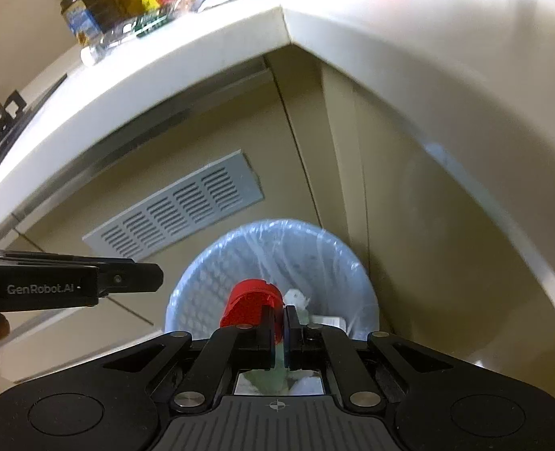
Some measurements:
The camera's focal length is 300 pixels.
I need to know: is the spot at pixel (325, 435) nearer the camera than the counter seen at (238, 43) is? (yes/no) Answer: yes
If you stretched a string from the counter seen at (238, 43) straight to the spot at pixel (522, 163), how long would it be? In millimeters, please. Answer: about 222 millimeters
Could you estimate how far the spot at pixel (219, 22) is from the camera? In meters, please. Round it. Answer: about 0.22 meters
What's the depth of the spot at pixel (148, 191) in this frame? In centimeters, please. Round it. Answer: about 31 centimeters
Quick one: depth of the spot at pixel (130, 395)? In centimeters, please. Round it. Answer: about 5 centimeters
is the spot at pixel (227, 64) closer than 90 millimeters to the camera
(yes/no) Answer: no
